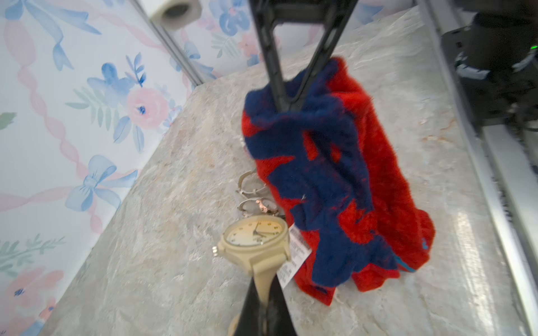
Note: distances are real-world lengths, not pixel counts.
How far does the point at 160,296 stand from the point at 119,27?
68.6 centimetres

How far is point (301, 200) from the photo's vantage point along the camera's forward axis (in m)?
0.156

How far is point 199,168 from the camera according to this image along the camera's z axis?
432mm

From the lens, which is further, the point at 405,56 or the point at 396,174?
the point at 405,56

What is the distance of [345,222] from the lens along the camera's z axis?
148 millimetres

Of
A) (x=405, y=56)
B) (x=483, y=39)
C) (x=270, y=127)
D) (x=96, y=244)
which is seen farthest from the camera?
(x=96, y=244)

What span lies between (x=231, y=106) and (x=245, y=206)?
30.9 centimetres

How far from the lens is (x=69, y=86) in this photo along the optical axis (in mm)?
459

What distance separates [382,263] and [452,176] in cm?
13.8

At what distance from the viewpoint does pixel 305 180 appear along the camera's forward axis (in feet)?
0.492

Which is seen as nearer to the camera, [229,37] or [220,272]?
[220,272]

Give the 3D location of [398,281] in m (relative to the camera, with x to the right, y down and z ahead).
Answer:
(0.131, 0.102, 0.185)

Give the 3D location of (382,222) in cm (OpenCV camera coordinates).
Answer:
(11.1, 4.6, 17.6)

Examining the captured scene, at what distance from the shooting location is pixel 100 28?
0.513 meters

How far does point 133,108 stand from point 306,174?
2.105ft

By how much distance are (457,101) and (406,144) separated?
88mm

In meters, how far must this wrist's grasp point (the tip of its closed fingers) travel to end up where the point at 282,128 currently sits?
0.090

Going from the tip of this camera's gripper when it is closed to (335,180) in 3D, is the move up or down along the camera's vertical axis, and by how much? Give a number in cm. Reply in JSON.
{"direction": "up", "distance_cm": 4.4}

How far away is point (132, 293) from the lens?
327 mm

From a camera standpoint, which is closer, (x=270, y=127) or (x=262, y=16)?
(x=262, y=16)

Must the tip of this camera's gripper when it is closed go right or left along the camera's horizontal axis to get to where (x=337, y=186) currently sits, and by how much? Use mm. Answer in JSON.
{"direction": "right", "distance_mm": 55}

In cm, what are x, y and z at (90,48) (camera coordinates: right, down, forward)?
(-46.1, -30.3, 49.4)

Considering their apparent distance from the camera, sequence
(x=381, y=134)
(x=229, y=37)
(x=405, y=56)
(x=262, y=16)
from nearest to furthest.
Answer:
1. (x=262, y=16)
2. (x=381, y=134)
3. (x=405, y=56)
4. (x=229, y=37)

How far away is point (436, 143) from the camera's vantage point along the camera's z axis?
239mm

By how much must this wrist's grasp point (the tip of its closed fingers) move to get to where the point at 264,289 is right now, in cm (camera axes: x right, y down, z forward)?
(0.0, -0.6, -2.0)

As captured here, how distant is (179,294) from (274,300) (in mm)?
281

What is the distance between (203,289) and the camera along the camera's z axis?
0.271 metres
